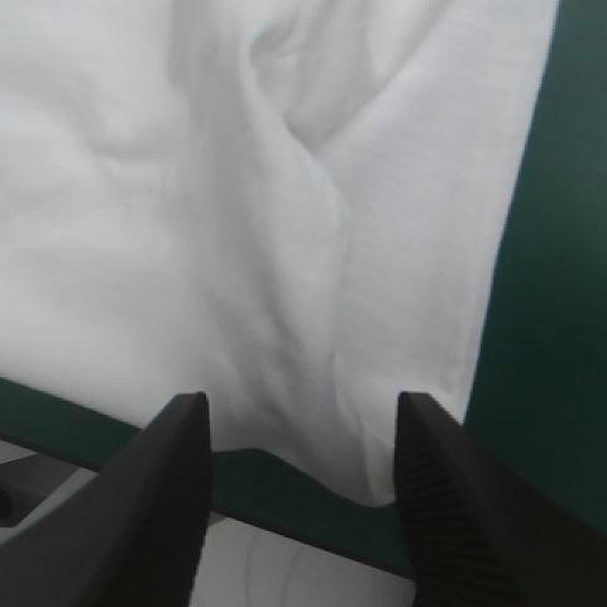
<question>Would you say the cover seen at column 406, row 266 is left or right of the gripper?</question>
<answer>Easy: right.</answer>
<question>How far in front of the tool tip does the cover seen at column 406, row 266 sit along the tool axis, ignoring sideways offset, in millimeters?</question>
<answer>Roughly 25 mm.</answer>
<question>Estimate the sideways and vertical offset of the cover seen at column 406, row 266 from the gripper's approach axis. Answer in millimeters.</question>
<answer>It's 24 mm right and 27 mm up in the gripper's frame.</answer>
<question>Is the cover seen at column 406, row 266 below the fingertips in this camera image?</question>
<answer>No.</answer>
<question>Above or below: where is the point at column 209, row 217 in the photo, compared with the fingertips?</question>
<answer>The point at column 209, row 217 appears above the fingertips in the photo.</answer>
